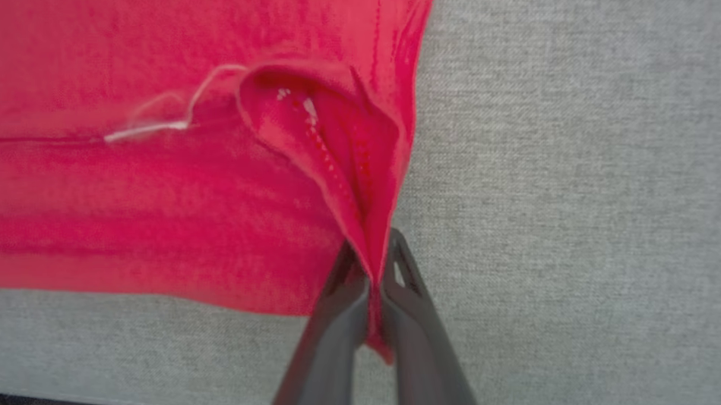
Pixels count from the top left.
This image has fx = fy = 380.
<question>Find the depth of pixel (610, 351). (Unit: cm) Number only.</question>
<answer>12.2</answer>
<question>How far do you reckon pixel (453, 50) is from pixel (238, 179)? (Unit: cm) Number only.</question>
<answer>7.7</answer>
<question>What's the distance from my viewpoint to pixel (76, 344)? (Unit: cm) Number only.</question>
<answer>13.5</answer>
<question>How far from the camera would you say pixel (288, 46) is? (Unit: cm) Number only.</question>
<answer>11.0</answer>
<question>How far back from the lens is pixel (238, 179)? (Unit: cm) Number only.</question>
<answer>11.9</answer>
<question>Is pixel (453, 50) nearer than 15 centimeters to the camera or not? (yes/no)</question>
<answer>yes</answer>
